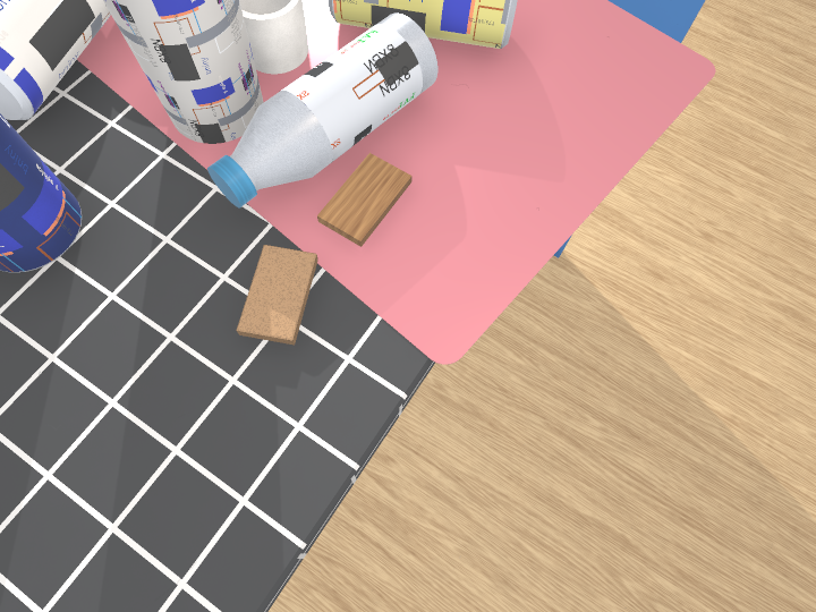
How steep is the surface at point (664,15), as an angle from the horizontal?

90°.

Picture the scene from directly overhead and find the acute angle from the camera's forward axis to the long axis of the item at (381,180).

29°.

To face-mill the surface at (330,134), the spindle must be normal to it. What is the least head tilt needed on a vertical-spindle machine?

62°.

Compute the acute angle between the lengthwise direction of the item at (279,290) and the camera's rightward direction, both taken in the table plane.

80°.

